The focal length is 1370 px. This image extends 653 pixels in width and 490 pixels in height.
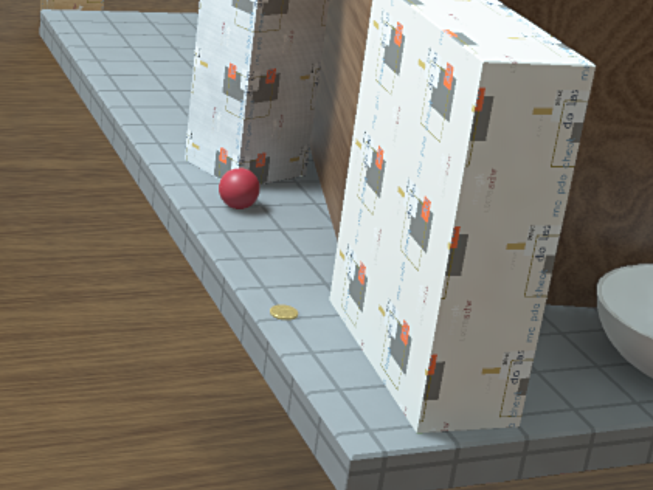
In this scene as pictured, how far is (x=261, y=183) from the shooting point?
1070mm

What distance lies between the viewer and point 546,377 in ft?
2.760

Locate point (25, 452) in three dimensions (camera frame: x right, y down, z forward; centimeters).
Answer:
(-42.4, 29.1, 194.1)

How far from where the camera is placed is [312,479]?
77.51 inches

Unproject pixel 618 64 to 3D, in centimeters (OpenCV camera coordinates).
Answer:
(18.6, -11.5, 86.9)

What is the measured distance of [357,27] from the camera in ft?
3.176

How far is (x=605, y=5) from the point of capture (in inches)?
33.54

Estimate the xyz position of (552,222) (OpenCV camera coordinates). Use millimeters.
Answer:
(121, -12, 728)

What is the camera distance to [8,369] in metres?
2.138

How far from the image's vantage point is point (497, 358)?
2.480 feet

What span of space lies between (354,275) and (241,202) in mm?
179

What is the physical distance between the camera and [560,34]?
857 millimetres

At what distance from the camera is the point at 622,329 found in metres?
0.827
